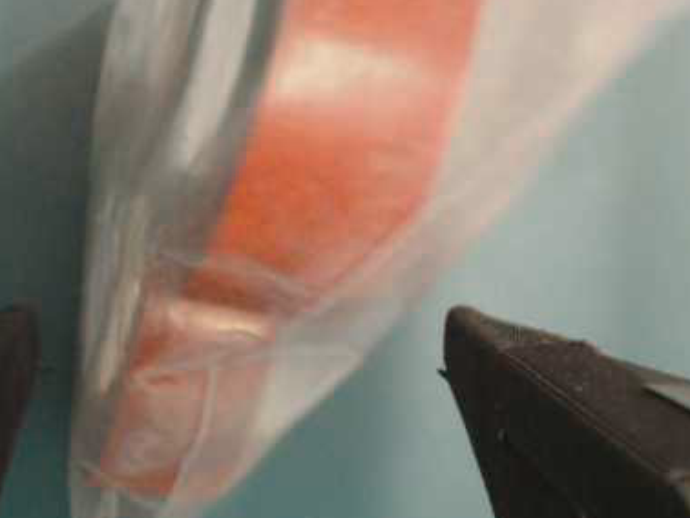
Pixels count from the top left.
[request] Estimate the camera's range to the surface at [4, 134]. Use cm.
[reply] 21 cm
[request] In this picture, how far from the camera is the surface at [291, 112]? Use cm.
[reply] 11 cm
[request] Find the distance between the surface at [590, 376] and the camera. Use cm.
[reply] 11 cm
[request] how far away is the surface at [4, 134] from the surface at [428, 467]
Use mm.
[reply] 97 mm
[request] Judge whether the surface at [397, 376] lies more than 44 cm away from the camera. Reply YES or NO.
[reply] NO
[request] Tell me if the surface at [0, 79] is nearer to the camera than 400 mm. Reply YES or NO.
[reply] YES
